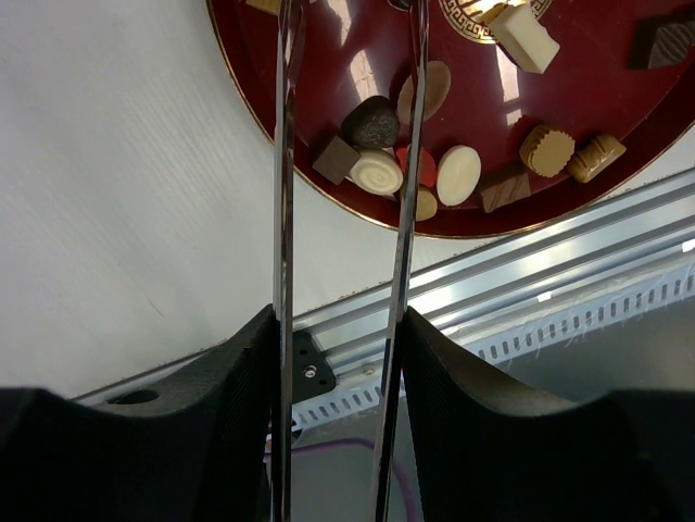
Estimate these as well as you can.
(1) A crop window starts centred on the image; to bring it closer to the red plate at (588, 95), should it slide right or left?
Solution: Right.
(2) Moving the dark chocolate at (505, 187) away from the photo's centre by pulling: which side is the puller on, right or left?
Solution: Right.
